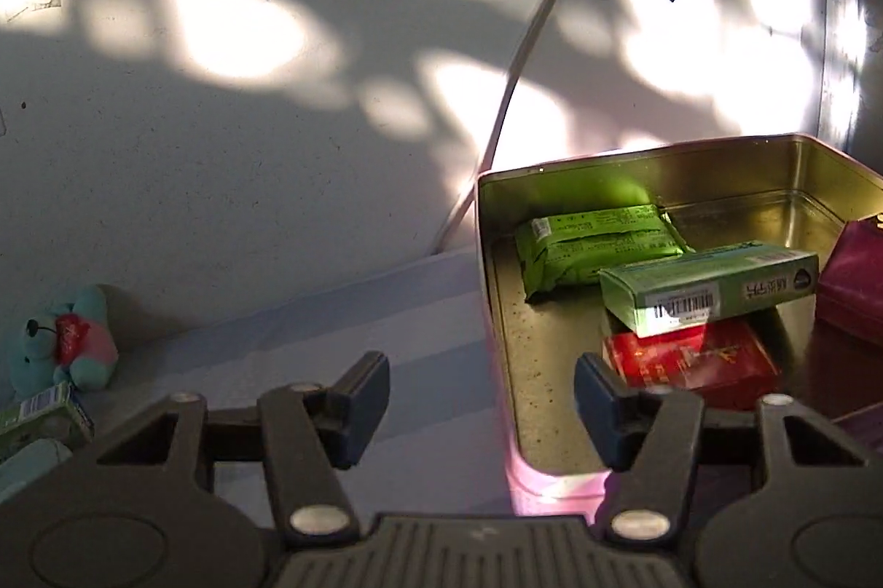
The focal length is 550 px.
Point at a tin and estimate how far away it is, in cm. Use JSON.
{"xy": [769, 148], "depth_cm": 42.9}
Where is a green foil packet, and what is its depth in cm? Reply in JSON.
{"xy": [598, 250], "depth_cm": 37.5}
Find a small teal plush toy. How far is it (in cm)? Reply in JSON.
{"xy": [66, 345], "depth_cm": 31.1}
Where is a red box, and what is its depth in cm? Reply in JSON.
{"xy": [693, 359], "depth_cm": 26.5}
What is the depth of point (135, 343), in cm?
38.7
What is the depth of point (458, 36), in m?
0.40
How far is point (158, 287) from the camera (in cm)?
38.0
